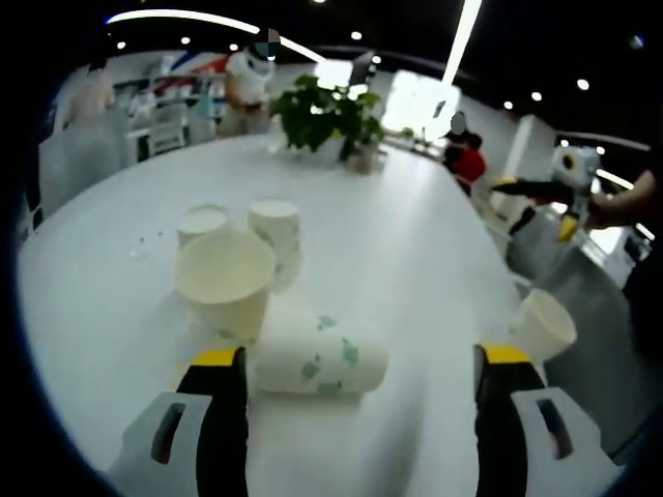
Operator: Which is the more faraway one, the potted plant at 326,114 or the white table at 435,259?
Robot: The potted plant
